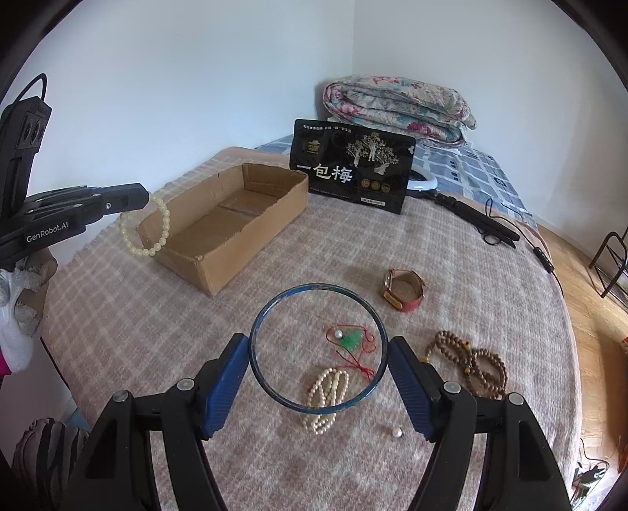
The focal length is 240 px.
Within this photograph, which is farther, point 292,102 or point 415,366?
point 292,102

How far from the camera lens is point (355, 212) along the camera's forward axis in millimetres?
428

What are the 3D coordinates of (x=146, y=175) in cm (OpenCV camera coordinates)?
(-43.4, -25.2, 47.0)

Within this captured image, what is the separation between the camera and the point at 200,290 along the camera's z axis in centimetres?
28.8

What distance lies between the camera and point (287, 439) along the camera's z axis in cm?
17.7

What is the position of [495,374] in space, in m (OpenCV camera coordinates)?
(0.207, 0.117, 0.204)

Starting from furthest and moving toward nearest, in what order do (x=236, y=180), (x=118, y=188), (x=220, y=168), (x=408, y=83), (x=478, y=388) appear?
(x=408, y=83) → (x=220, y=168) → (x=236, y=180) → (x=478, y=388) → (x=118, y=188)

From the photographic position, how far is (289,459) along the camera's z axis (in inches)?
6.42

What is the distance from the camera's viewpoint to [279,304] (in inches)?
10.99

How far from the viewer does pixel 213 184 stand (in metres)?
0.410

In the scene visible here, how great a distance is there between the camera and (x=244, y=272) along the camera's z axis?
1.041ft

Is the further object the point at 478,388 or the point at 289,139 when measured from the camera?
the point at 289,139

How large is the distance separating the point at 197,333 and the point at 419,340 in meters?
0.254

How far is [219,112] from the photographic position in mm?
585

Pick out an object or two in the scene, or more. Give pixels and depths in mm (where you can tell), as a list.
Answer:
- pearl strand (328,393)
- red-cord jade pendant (353,340)
- bracelet (145,228)
- watch (404,293)
- black snack bag (353,165): 422 mm
- box (251,240): 306 mm

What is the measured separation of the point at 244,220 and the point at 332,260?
0.173 metres

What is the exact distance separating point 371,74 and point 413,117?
0.630 meters

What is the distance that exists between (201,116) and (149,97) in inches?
7.58
